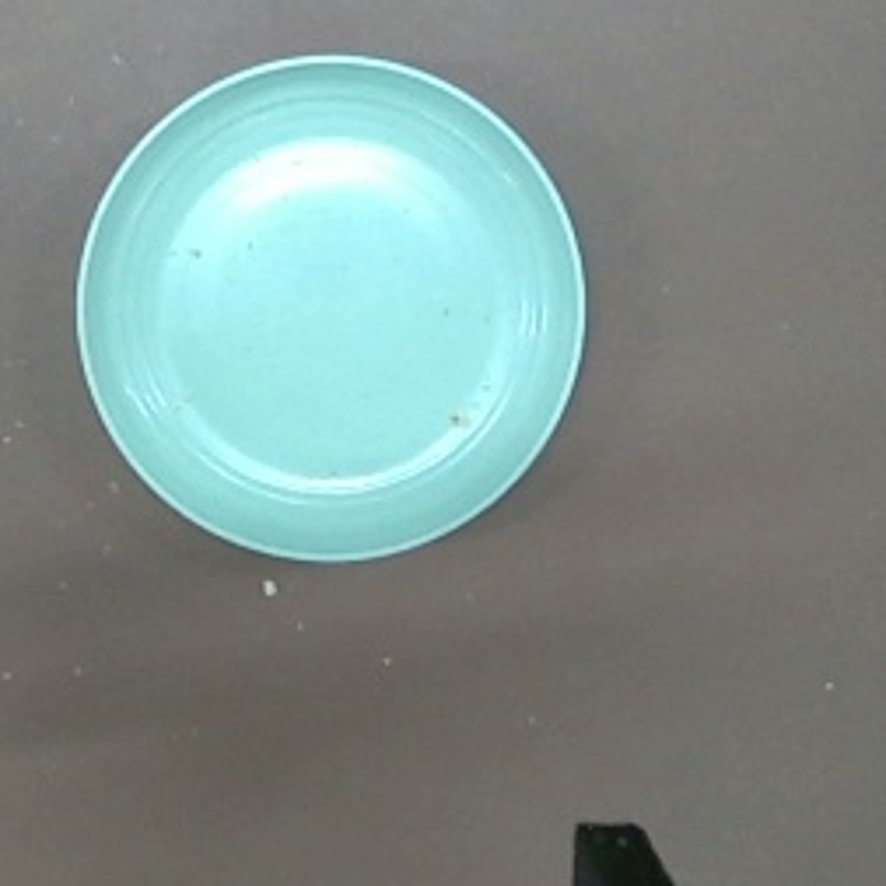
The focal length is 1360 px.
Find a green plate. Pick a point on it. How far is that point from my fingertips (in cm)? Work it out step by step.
Where the fingertips would meet: pixel (177, 853), depth ≈ 16.4 cm
Green plate: pixel (327, 309), depth ≈ 54.3 cm
Forward = object depth - fingertip depth = 54.3 - 16.4 = 37.9 cm
Right of the fingertips ≈ 3.6 cm
Down from the fingertips ≈ -7.4 cm
Straight-line distance = sqrt(forward^2 + right^2 + down^2) = sqrt(37.9^2 + 3.6^2 + (-7.4)^2) = 38.8 cm
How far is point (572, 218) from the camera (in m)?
0.545
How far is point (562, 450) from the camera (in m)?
0.554
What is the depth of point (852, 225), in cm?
54.0
